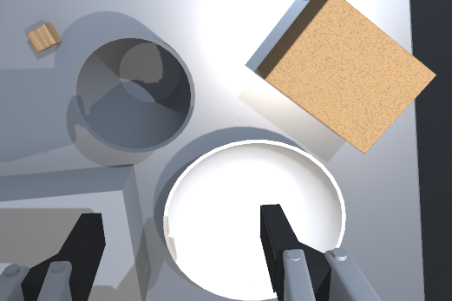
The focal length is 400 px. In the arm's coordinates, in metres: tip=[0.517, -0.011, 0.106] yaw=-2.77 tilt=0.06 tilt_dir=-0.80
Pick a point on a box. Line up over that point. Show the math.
Box: at (344, 70)
Spot straight below the gripper: (195, 98)
Gap right in the image ≈ 0.117 m
Gap up in the image ≈ 0.031 m
Image right, in the arm's axes = (cos(yaw), sin(yaw)) = (cos(-2.77), sin(-2.77)) = (-0.932, -0.363)
Image up, in the arm's axes = (-sin(yaw), cos(yaw)) = (0.363, -0.932)
Move = gap right × image right + gap up × image up = 0.117 × (-0.932, -0.363) + 0.031 × (0.363, -0.932) = (-0.098, -0.071) m
New position = tip + move = (0.517, -0.011) + (-0.098, -0.071) = (0.419, -0.082) m
Distance to move = √((-0.098)² + (-0.071)²) = 0.121 m
Lined up already (within 0.02 m)? 0.121 ≥ 0.02, so no
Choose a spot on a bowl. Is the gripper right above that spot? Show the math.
Bowl: at (230, 213)
Spot straight below the gripper: (195, 98)
Gap right in the image ≈ 0.028 m
Gap up in the image ≈ -0.117 m
Image right, in the arm's axes = (cos(yaw), sin(yaw)) = (cos(-2.77), sin(-2.77)) = (-0.932, -0.363)
Image up, in the arm's axes = (-sin(yaw), cos(yaw)) = (0.363, -0.932)
Move = gap right × image right + gap up × image up = 0.028 × (-0.932, -0.363) + (-0.117) × (0.363, -0.932) = (-0.069, 0.099) m
New position = tip + move = (0.517, -0.011) + (-0.069, 0.099) = (0.448, 0.088) m
Distance to move = √((-0.069)² + 0.099²) = 0.121 m
Lined up (within 0.02 m)? 0.121 ≥ 0.02, so no
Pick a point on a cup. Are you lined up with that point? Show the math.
Cup: at (133, 93)
Spot straight below the gripper: (195, 98)
Gap right in the image ≈ -0.056 m
Gap up in the image ≈ 0.008 m
Image right, in the arm's axes = (cos(yaw), sin(yaw)) = (cos(-2.77), sin(-2.77)) = (-0.932, -0.363)
Image up, in the arm's axes = (-sin(yaw), cos(yaw)) = (0.363, -0.932)
Move = gap right × image right + gap up × image up = -0.056 × (-0.932, -0.363) + 0.008 × (0.363, -0.932) = (0.055, 0.013) m
New position = tip + move = (0.517, -0.011) + (0.055, 0.013) = (0.572, 0.002) m
Distance to move = √(0.055² + 0.013²) = 0.057 m
Lined up (within 0.02 m)? 0.057 ≥ 0.02, so no
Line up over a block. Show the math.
Block: at (43, 37)
Spot straight below the gripper: (195, 98)
Gap right in the image ≈ -0.123 m
Gap up in the image ≈ 0.062 m
Image right, in the arm's axes = (cos(yaw), sin(yaw)) = (cos(-2.77), sin(-2.77)) = (-0.932, -0.363)
Image up, in the arm's axes = (-sin(yaw), cos(yaw)) = (0.363, -0.932)
Move = gap right × image right + gap up × image up = -0.123 × (-0.932, -0.363) + 0.062 × (0.363, -0.932) = (0.137, -0.013) m
New position = tip + move = (0.517, -0.011) + (0.137, -0.013) = (0.654, -0.024) m
Distance to move = √(0.137² + (-0.013)²) = 0.138 m
Lined up already (within 0.02 m)? 0.138 ≥ 0.02, so no
